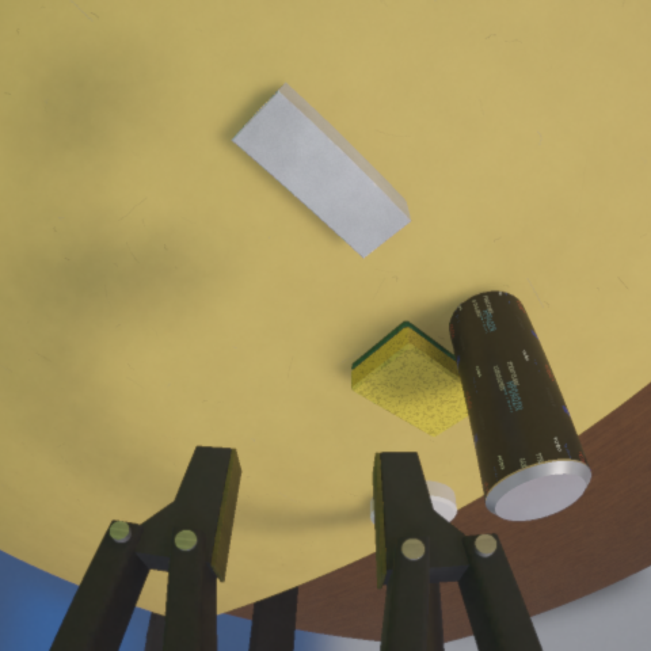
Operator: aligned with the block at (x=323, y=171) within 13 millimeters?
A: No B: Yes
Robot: A
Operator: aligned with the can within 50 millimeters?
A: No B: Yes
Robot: A
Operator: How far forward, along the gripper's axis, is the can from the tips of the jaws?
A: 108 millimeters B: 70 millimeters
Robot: B
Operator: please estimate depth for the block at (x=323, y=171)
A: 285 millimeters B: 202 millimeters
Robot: B
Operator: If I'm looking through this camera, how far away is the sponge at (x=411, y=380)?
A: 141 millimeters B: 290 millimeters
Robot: B
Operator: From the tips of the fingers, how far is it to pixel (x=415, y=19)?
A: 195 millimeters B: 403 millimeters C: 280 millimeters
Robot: A
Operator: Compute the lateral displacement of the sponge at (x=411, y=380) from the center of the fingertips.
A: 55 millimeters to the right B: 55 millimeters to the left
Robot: A
